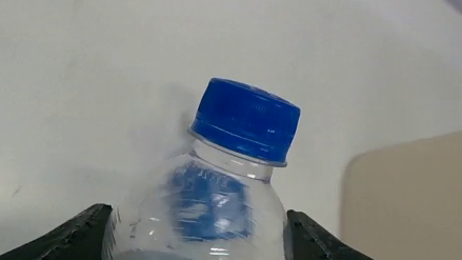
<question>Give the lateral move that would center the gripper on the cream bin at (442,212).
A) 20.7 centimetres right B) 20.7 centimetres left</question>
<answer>A</answer>
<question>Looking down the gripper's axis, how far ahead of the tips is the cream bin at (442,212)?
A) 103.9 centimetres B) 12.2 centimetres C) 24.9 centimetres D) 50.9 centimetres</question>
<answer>B</answer>
